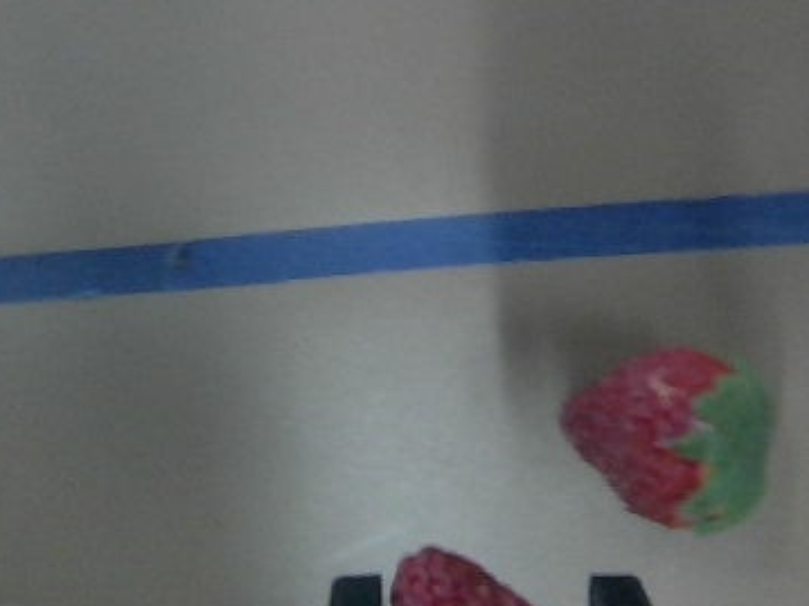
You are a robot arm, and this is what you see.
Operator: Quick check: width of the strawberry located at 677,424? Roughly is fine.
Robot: Edge to edge, the strawberry located at 677,424 spans 3 centimetres.
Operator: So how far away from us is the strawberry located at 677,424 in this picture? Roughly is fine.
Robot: Looking through the camera, the strawberry located at 677,424 is about 17 centimetres away.
